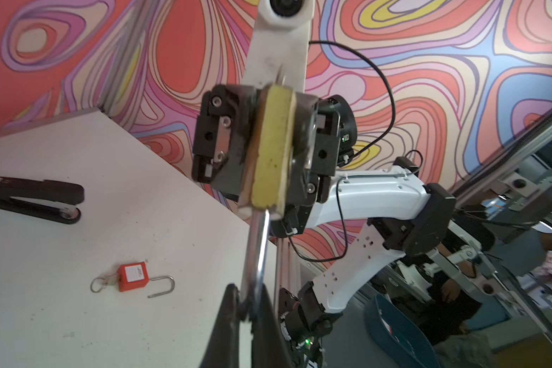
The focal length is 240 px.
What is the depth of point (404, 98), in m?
0.639
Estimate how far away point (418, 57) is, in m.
0.600
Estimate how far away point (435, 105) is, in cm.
63.2
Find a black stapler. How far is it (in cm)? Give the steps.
Pixel: (40, 199)
Edges: (23, 214), (30, 180)
Size in pixels = √((30 − 23)² + (214 − 180)²) = 35 px
Real size ≈ 6.0 cm
Distance from the camera = focal length × real size ÷ size in pixels = 240 × 6.0 ÷ 35 = 41.1 cm
